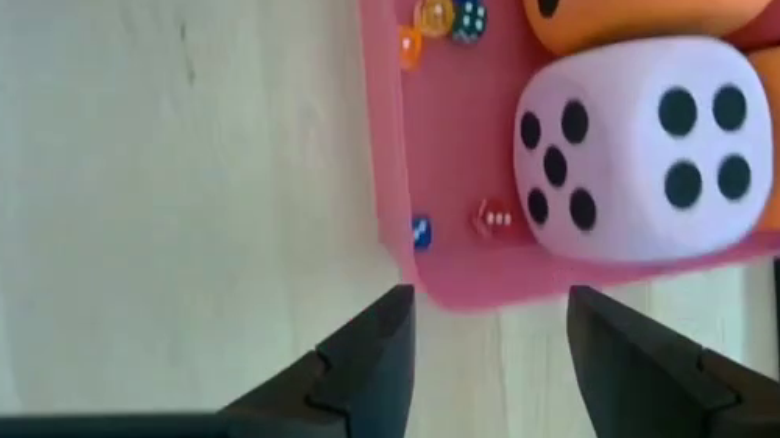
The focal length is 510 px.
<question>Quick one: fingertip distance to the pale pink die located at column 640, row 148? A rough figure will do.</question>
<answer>0.10 m</answer>
